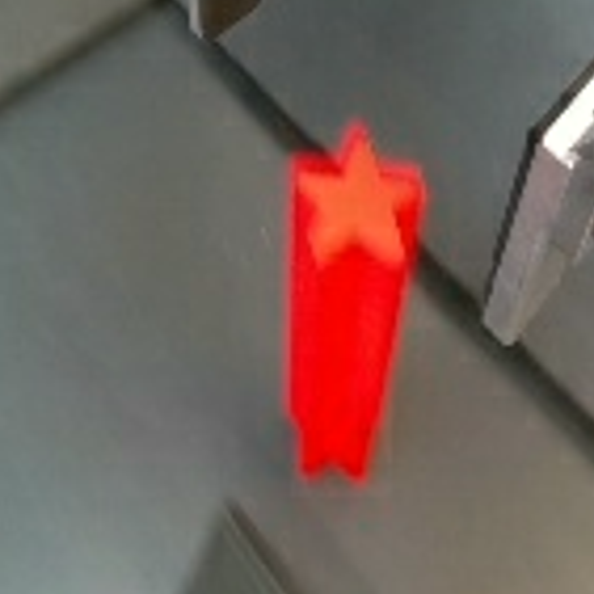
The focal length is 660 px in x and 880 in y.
* **farther of the spot at column 297, row 157 and the spot at column 528, row 107:** The spot at column 297, row 157
* **viewer distance to the spot at column 94, row 35:** 34.2 centimeters
* **measured depth of the spot at column 318, row 436:** 22.6 centimeters
